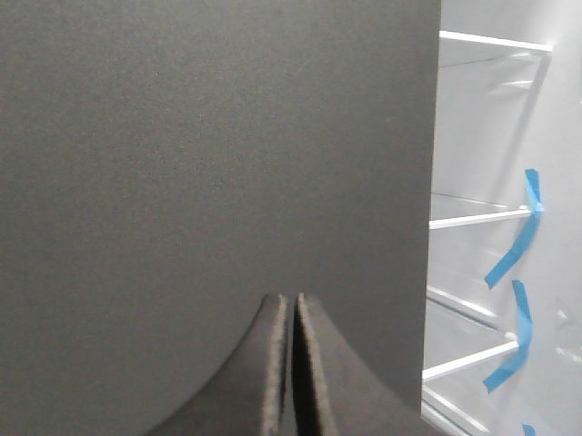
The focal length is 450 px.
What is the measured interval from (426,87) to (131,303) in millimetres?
305

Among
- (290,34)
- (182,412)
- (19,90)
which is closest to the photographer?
(182,412)

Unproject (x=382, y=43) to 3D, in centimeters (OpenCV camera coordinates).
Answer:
(7.7, -13.4, 38.3)

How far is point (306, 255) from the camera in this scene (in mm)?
374

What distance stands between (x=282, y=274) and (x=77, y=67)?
210 millimetres

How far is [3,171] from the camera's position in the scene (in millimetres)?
279

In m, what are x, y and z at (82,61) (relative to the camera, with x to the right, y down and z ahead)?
(-0.135, -0.090, 0.292)

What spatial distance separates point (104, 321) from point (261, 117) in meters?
0.185

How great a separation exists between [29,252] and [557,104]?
900 millimetres

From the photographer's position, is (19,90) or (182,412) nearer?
(182,412)

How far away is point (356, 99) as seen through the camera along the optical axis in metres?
0.379

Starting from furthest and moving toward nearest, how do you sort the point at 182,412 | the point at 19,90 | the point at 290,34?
the point at 290,34
the point at 19,90
the point at 182,412

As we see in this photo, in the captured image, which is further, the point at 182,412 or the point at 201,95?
the point at 201,95

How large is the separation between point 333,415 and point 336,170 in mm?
319

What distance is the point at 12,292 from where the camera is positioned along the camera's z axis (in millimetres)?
287

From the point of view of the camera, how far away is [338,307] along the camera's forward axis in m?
0.395

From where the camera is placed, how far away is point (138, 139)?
1.013 feet

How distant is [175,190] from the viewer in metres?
0.321

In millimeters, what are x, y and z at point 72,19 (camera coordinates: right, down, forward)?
(-140, -116, 290)

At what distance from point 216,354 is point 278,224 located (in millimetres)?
112

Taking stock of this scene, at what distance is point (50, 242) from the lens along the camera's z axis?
292mm

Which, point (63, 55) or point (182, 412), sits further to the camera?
point (63, 55)

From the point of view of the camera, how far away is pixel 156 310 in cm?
32.7
